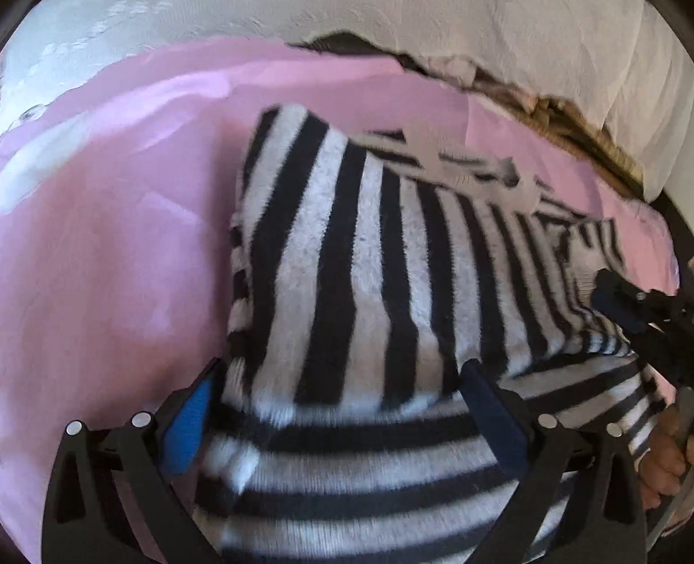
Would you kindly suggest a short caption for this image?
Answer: Folding a striped garment on pink fabric
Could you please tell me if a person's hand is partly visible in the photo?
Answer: Yes, at the right edge.
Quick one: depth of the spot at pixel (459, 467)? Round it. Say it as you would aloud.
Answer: four inches
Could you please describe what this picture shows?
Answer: A black-and-grey striped knit garment lies partly folded on a pink cloth, with dark gripper jaws with blue inner surfaces in the foreground and part of a hand with another dark tool at the right.
